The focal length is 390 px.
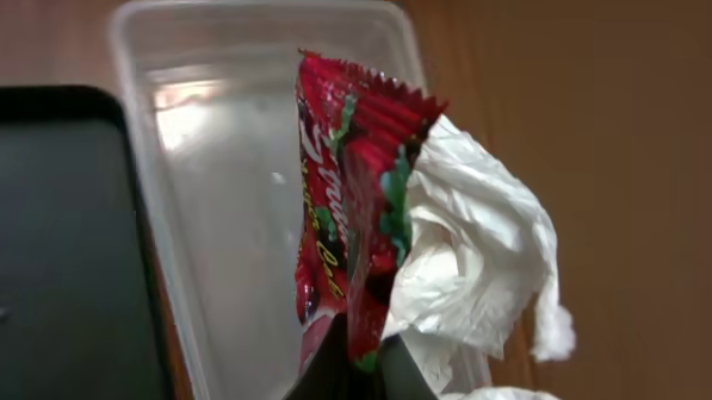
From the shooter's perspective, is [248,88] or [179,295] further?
[248,88]

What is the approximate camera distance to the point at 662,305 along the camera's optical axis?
29.3 cm

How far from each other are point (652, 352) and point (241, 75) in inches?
16.07

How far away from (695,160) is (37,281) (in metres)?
0.471

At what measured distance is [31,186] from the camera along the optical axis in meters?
0.268

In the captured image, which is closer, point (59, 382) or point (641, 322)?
point (59, 382)

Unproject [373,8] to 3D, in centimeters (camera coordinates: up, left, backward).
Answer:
(19.8, -1.9, -39.8)

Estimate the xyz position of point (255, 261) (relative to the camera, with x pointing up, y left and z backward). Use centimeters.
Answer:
(-5.0, 8.2, -31.9)

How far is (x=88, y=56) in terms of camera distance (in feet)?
0.948

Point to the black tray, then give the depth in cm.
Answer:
[55,244], 27.0 cm

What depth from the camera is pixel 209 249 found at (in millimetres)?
306

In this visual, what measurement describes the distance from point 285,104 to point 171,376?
23.4 cm

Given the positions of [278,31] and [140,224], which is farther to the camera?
[278,31]

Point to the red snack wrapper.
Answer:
(346, 186)

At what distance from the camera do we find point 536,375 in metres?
0.424

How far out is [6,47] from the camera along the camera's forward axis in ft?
0.886

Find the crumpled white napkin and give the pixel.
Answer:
[472,256]

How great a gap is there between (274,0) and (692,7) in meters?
0.334

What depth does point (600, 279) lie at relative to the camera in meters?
0.331

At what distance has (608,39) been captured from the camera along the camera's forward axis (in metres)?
0.315

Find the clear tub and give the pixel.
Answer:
(222, 137)
